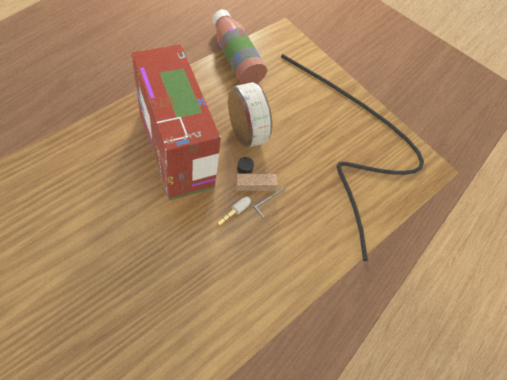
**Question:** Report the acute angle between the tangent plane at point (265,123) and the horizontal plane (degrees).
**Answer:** 57 deg

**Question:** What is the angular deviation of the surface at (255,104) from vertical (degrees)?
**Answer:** 72 deg

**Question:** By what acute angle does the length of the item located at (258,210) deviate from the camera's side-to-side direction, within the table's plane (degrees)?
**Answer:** 38 deg

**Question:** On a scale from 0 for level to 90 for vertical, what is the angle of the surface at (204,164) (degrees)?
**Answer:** 90 deg

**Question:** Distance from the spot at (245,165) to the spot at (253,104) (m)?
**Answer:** 0.09m

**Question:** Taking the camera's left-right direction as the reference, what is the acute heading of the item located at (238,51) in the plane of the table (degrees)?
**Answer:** 66 deg

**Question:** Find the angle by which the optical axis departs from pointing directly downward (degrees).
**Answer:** 30 deg

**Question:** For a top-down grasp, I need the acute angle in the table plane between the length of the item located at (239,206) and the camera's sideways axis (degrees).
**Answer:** 45 deg

